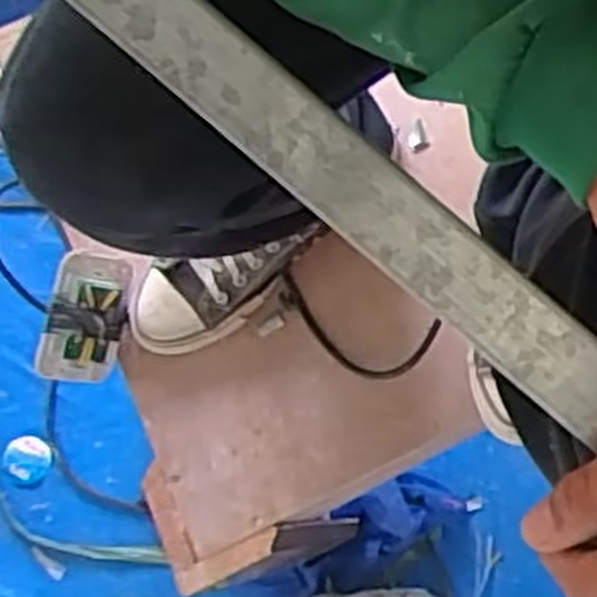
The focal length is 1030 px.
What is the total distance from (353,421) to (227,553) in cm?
14.9

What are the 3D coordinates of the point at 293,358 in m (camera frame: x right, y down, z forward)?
(-0.002, 0.051, 0.930)

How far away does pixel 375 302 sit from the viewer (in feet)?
2.955

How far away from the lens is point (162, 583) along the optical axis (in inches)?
59.86

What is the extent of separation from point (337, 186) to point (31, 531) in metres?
1.228

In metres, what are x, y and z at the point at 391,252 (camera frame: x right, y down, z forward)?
(0.039, -0.019, 0.426)

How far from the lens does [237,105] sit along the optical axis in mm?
424

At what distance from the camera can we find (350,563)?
1443 millimetres

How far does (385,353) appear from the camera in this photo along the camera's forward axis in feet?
2.916

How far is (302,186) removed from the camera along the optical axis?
42.7cm

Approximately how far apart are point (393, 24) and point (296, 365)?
560mm

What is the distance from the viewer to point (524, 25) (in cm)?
35.2

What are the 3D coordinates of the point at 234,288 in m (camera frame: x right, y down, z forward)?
(-0.052, -0.010, 0.907)

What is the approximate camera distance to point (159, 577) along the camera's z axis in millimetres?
1517

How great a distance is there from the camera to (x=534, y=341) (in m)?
0.425
